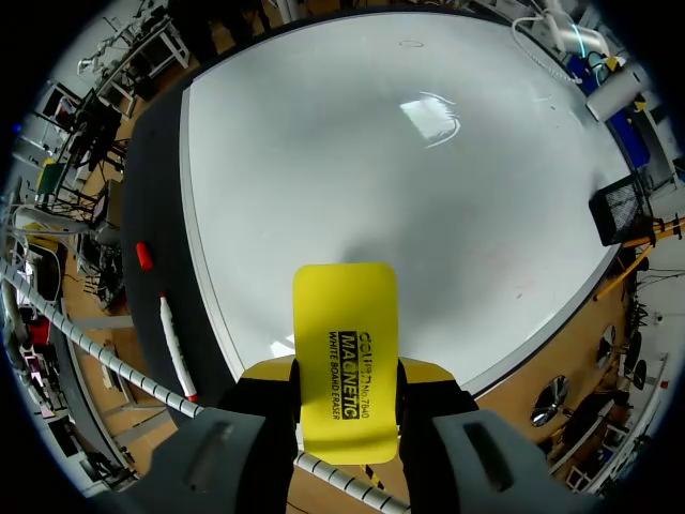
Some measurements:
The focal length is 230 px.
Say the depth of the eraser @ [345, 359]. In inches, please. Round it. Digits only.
4
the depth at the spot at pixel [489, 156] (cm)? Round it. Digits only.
18
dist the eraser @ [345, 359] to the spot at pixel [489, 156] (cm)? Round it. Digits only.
23
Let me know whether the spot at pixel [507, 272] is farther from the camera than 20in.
No
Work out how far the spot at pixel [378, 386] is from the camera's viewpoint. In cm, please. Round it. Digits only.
9
